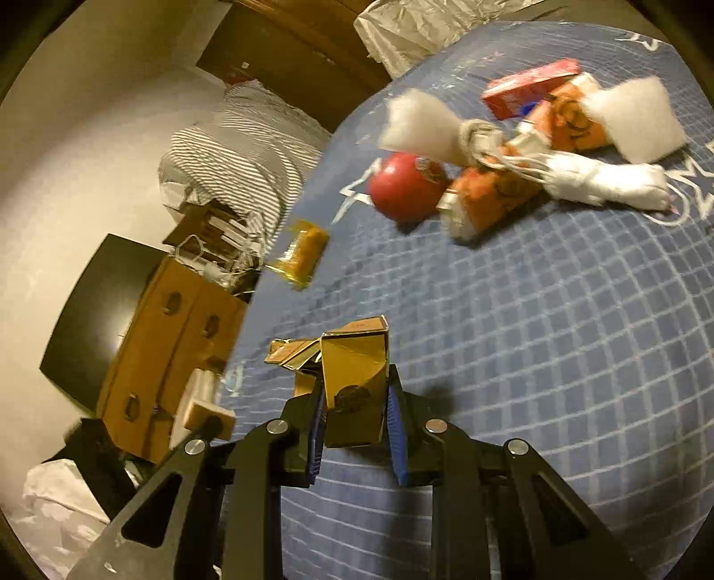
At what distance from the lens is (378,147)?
46.9 centimetres

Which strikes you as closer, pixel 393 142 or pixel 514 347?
pixel 514 347

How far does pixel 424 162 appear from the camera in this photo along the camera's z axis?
20.3 cm

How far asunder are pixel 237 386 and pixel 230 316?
0.787 metres

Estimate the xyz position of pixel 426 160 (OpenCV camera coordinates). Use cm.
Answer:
(5.9, -12.1, 20.2)

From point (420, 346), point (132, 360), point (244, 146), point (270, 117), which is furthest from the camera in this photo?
point (270, 117)

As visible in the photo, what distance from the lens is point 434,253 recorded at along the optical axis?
206mm

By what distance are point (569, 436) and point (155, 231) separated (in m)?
1.805

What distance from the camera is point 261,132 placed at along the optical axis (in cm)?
149.2

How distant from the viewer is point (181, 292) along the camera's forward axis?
935mm

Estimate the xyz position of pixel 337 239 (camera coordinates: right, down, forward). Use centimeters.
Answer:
(-2.7, -9.0, 37.2)

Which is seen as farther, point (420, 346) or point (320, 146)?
point (320, 146)

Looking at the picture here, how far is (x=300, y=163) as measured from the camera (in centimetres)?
149.7

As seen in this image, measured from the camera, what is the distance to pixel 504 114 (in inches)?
8.70

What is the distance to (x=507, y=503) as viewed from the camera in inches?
1.93

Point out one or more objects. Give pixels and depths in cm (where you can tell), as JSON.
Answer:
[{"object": "red carton", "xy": [531, 86]}, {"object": "gold cardboard box", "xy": [354, 384], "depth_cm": 10.7}, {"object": "red apple", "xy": [403, 188], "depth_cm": 22.0}]

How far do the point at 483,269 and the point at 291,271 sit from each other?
25.9 centimetres

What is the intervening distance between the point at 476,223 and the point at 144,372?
3.511ft
